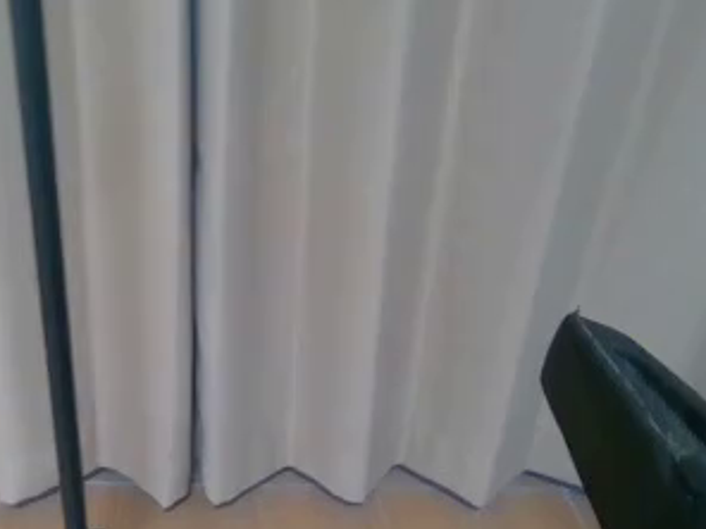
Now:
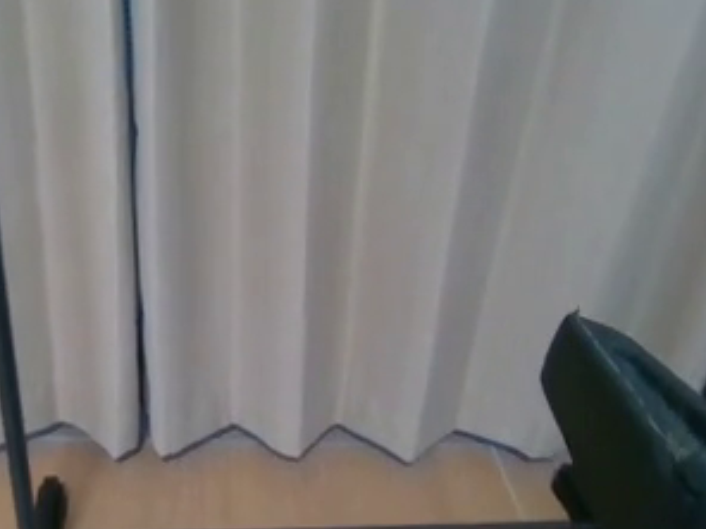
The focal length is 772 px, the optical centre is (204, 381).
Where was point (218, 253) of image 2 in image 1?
[279, 290]
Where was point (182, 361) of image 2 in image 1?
[237, 404]
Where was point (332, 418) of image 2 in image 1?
[394, 457]
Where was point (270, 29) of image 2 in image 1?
[349, 48]
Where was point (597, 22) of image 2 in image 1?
out of view
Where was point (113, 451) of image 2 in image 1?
[162, 499]
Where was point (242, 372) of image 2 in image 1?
[300, 415]
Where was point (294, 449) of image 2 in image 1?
[357, 494]
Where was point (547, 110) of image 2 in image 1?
[647, 133]
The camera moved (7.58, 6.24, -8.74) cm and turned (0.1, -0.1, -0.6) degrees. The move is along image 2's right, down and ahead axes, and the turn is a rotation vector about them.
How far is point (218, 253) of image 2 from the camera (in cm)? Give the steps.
Same point in image 1: (279, 290)
Lens distortion: small
Corrected for the turn = (279, 290) rotated by (-0.1, 0.1, 0.6) degrees = (281, 292)
Disparity in x = 281 - 218 = 63 px
Pixels from centre = 281 - 204 = 77 px
Depth = (focal length * move right - pixels from centre * move ahead) / disparity = (772 * 7.58 - 77 * (-8.74)) / 63 = (5851.76 - (-672.98)) / 63 = 6524.74 / 63 = 103.6 cm
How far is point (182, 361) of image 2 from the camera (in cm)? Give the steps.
Same point in image 1: (237, 404)
Lens distortion: small
Corrected for the turn = (237, 404) rotated by (-0.1, 0.1, 0.6) degrees = (238, 406)
Disparity in x = 238 - 182 = 56 px
Pixels from centre = 238 - 204 = 34 px
Depth = (focal length * move right - pixels from centre * move ahead) / disparity = (772 * 7.58 - 34 * (-8.74)) / 56 = (5851.76 - (-297.16)) / 56 = 6148.92 / 56 = 109.8 cm
